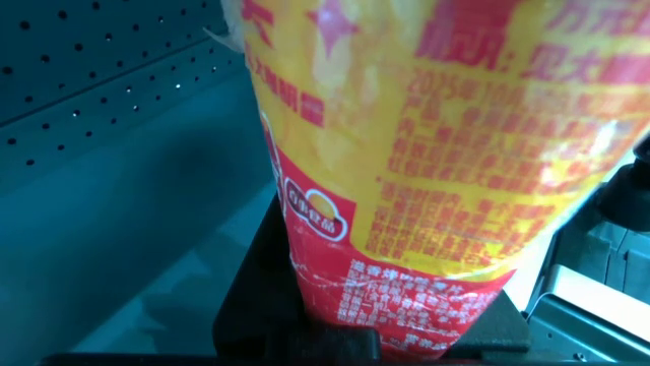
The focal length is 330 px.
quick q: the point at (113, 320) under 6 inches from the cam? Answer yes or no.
no

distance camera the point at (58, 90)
roughly 26 centimeters

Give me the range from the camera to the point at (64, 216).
roughly 26 centimeters

